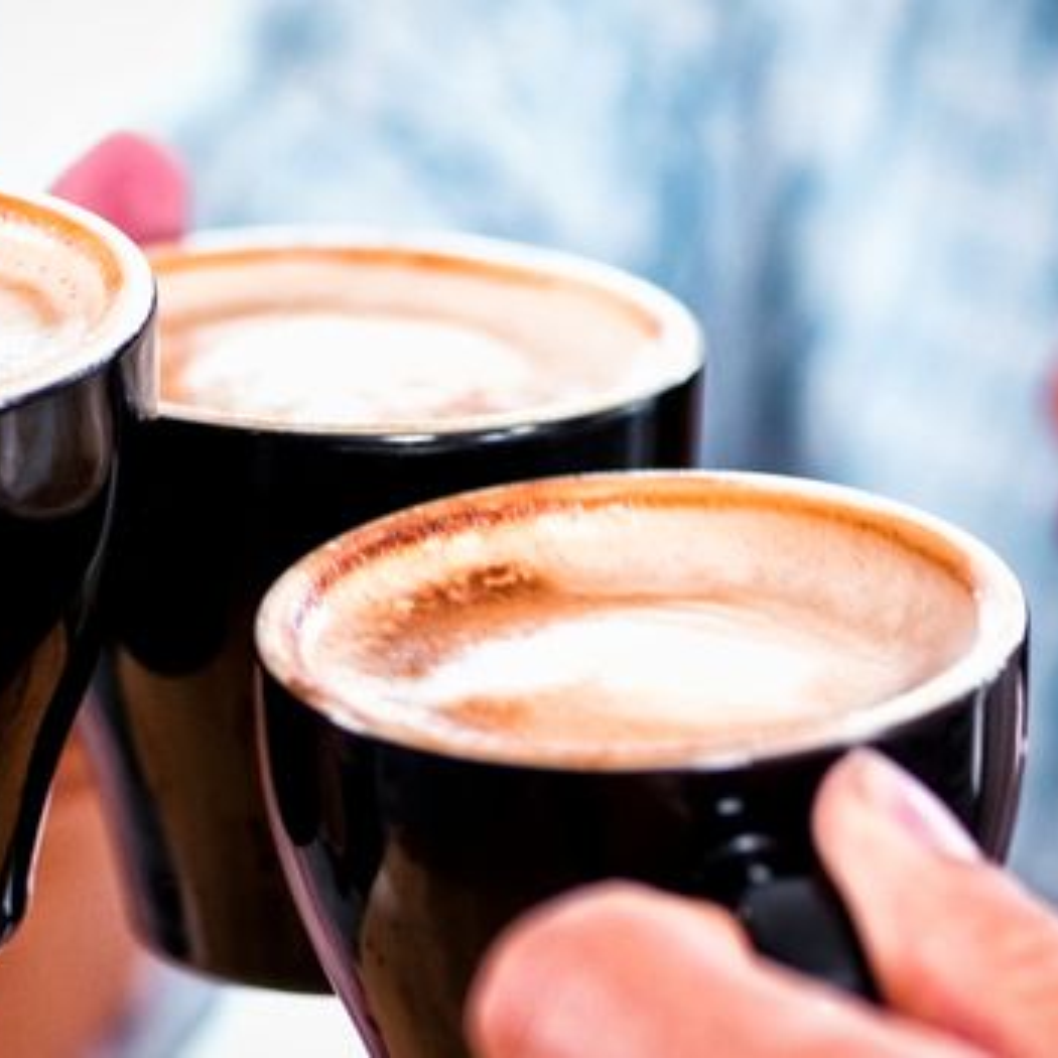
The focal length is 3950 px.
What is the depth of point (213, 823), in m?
0.531
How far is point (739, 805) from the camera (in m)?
0.398
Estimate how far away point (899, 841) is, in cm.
39.5
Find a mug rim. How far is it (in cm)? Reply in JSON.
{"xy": [675, 491], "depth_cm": 47.5}
